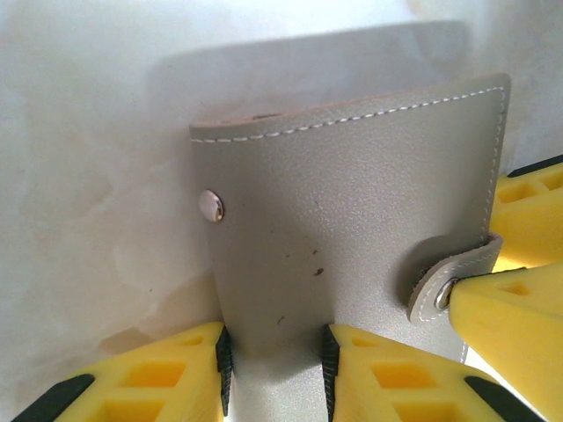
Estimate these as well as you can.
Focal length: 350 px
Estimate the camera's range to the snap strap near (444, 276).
The depth is 93 millimeters.
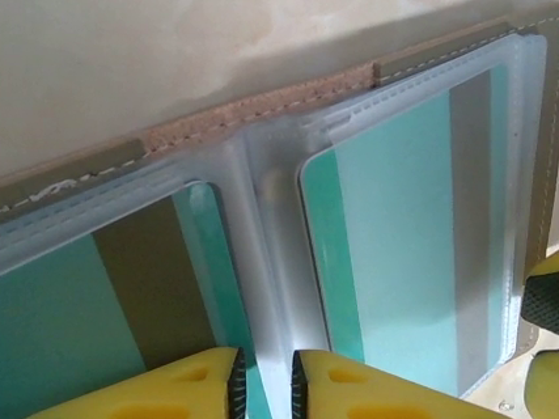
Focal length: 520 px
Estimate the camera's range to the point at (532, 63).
The depth is 119 millimeters.
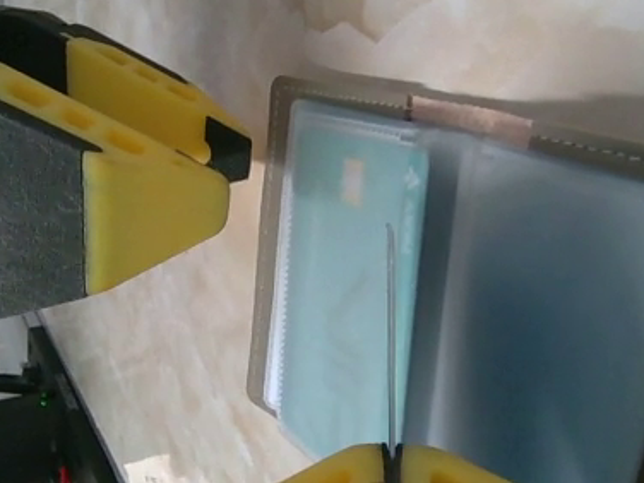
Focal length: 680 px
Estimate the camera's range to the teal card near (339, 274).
The depth is 168 millimeters.
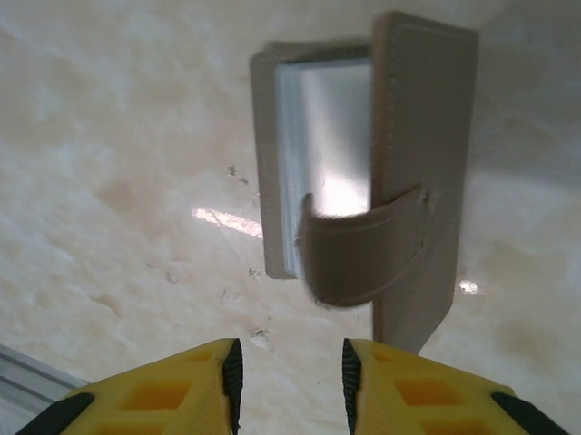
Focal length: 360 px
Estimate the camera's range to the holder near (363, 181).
The depth is 157 millimeters.
